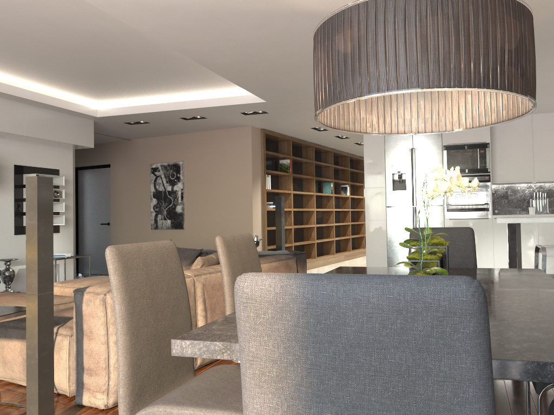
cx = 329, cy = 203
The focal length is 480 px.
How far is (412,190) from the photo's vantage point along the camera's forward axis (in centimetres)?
736

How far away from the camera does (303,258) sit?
4715 mm

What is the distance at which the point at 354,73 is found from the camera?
149 cm

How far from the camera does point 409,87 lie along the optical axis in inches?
55.4

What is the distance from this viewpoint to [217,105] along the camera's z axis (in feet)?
20.4

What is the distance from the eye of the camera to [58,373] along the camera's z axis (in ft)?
9.11

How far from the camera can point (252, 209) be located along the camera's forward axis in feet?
24.8

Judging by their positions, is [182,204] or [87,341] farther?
[182,204]

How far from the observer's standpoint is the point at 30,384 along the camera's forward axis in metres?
2.32

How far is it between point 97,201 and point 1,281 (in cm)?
340

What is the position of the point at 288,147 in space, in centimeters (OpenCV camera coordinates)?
(-74, -102, 871)

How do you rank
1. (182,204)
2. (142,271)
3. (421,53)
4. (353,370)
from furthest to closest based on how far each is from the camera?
1. (182,204)
2. (142,271)
3. (421,53)
4. (353,370)

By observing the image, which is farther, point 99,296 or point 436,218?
point 436,218

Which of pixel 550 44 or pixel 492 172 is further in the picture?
pixel 492 172

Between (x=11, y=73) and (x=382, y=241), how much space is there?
5.26m

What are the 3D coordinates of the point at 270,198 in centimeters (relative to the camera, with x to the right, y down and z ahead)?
(-105, -8, 851)

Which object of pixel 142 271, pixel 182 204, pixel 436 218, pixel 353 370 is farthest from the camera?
pixel 182 204

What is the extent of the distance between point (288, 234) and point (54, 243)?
369 centimetres

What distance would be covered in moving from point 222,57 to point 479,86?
3367 millimetres

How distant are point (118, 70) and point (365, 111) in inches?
175

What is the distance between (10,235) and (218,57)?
3.90 m

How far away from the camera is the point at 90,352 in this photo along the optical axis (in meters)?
2.63

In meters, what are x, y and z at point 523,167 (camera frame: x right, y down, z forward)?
(2.90, -0.52, 7.12)
